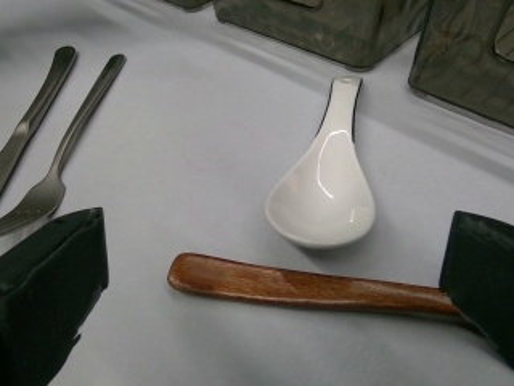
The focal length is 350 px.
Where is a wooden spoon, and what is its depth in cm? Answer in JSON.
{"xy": [299, 287], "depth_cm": 12.8}
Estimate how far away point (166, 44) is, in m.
0.279
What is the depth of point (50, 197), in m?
0.183
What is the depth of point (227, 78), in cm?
23.5
